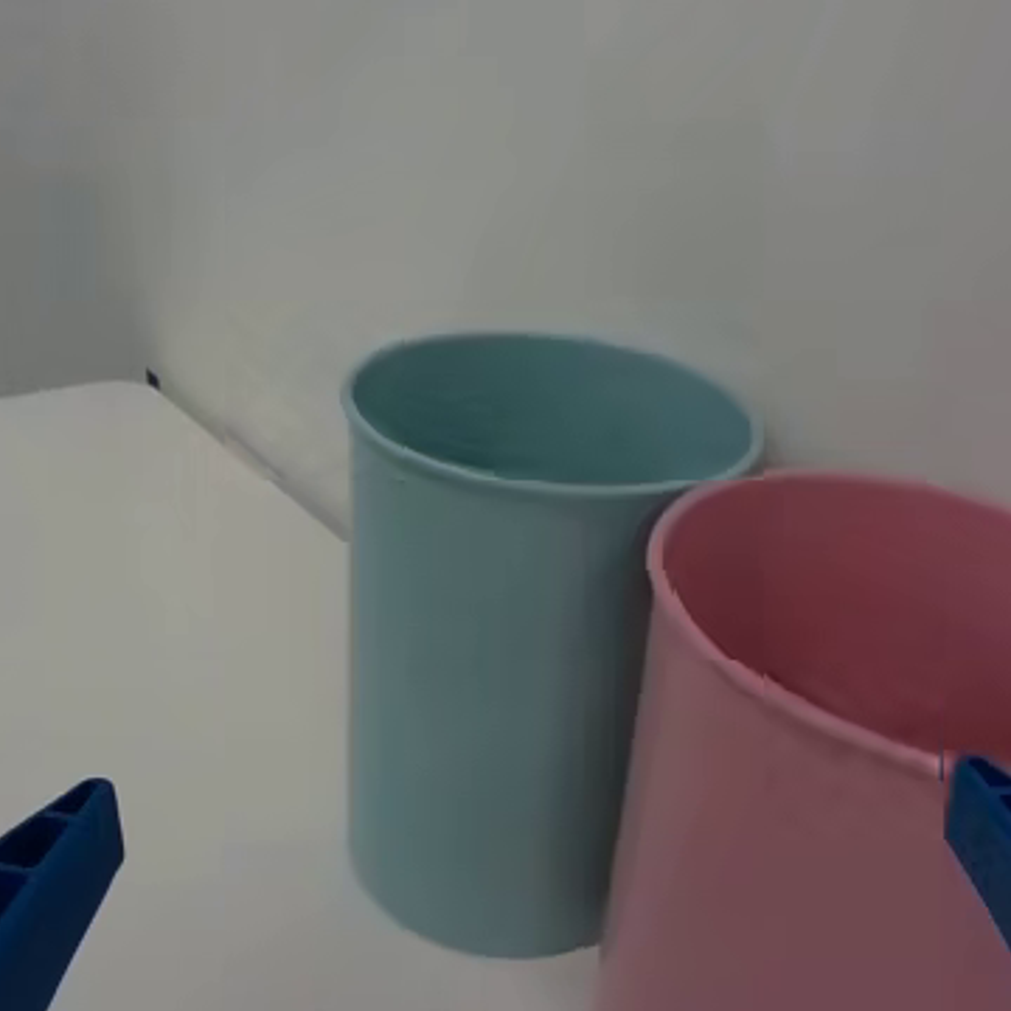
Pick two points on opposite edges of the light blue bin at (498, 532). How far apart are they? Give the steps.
True span ≈ 26.5 cm
Edges: (550, 338), (550, 953)
Span in pixels = 953 − 338 = 615 px
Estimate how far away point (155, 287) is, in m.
0.94
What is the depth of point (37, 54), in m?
1.05
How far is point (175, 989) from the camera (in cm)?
42.7
